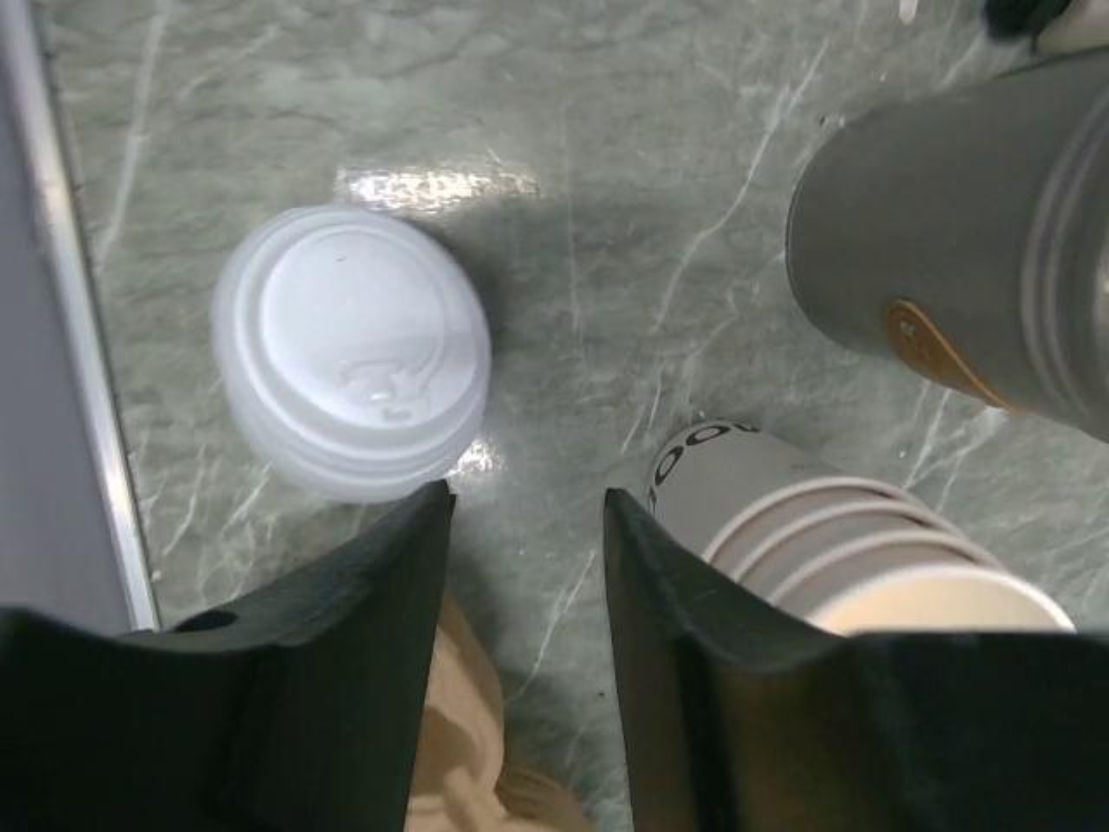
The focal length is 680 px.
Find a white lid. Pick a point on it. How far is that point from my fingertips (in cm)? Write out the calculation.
Where the fingertips would meet: at (525, 501), depth ≈ 14.9 cm
White lid: at (352, 330), depth ≈ 23.5 cm
Ahead = object depth − fingertip depth = 23.5 − 14.9 = 8.6 cm
Right of the fingertips ≈ -6.3 cm
Down from the fingertips ≈ -4.9 cm
Total distance = √(ahead² + right² + down²) = √(8.6² + (-6.3)² + (-4.9)²) = 11.7 cm
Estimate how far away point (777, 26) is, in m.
0.26
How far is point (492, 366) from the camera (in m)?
0.29
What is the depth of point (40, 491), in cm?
28.1
